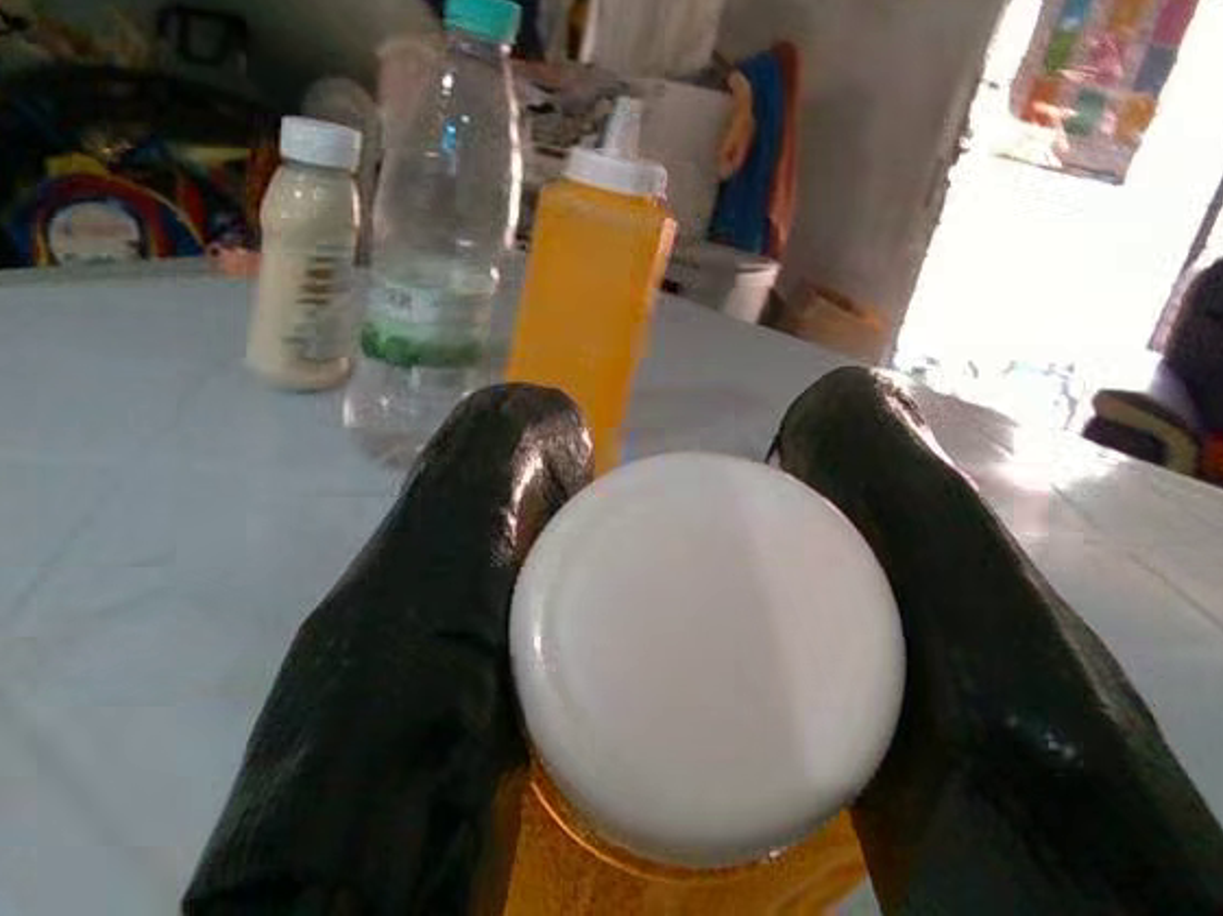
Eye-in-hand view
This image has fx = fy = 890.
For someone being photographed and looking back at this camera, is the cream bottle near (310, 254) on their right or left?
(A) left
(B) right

B

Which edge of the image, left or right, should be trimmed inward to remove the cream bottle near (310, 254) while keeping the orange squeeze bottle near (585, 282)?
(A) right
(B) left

B

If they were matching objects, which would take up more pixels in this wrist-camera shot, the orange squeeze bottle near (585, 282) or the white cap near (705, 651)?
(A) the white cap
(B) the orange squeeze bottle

A

